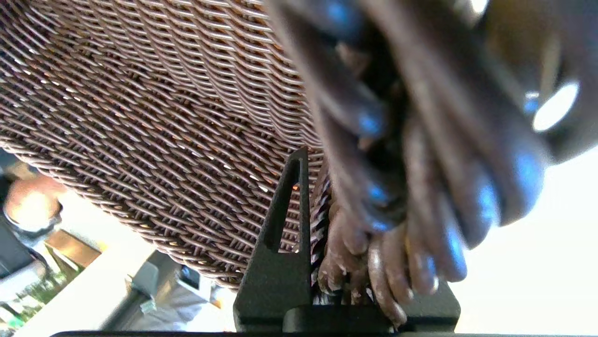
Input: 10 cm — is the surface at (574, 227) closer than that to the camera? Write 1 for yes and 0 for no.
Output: 0
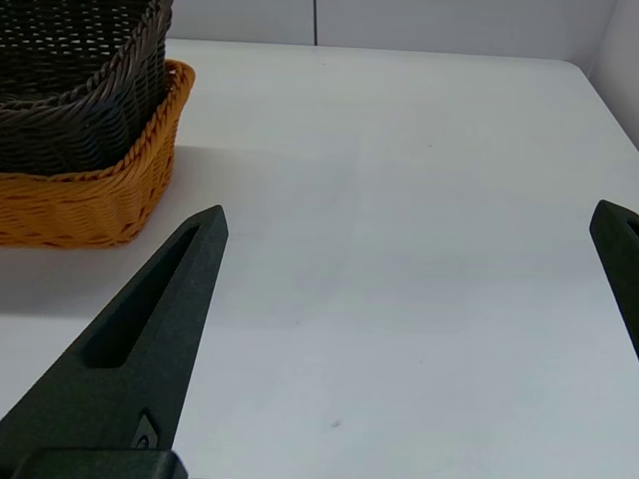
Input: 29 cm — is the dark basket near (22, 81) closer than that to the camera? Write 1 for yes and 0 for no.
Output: 0
